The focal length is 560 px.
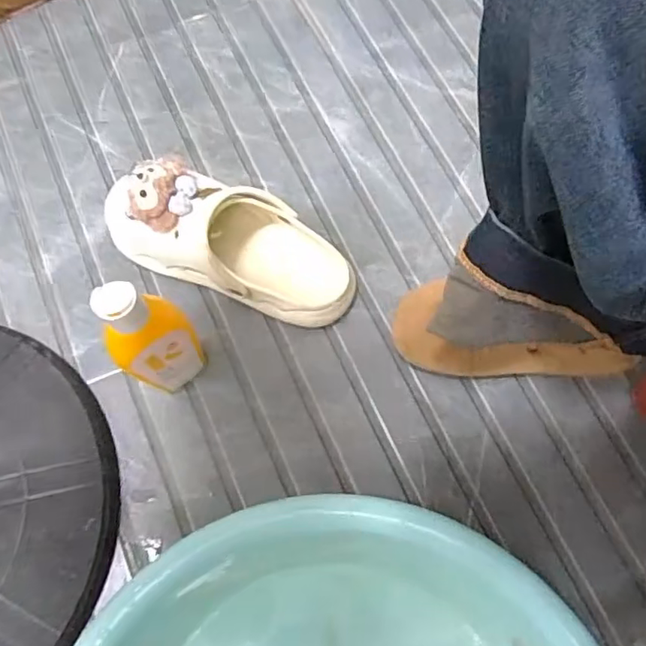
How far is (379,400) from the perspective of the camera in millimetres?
552

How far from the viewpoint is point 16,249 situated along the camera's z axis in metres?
0.603

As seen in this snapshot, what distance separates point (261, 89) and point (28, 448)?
473 mm

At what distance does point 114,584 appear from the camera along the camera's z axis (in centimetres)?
50.0

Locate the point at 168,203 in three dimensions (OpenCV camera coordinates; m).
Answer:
(-0.144, -0.112, 0.528)

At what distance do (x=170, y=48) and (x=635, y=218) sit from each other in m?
0.636

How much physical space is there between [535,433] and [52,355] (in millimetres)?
470

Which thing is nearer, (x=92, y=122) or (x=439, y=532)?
(x=439, y=532)

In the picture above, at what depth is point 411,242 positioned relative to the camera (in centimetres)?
61.8

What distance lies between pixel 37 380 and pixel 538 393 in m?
0.482

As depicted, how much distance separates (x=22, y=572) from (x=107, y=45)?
1.955 ft

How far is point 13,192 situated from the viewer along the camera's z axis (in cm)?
62.8

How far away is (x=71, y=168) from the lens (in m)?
0.641

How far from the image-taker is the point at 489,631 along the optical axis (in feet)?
1.416

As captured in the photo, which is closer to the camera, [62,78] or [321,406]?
[321,406]

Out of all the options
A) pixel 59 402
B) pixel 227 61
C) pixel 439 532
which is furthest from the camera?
pixel 227 61

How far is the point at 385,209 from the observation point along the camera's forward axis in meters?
0.632

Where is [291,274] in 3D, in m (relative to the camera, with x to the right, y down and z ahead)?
(-0.031, -0.047, 0.553)

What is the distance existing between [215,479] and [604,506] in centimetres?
36.4

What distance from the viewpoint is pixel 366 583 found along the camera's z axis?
45.9 cm

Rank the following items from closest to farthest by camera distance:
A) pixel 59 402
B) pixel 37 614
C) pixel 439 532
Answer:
pixel 439 532, pixel 37 614, pixel 59 402

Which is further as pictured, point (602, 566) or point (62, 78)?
point (62, 78)

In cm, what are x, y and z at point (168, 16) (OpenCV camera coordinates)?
(-19.5, -38.7, 71.4)
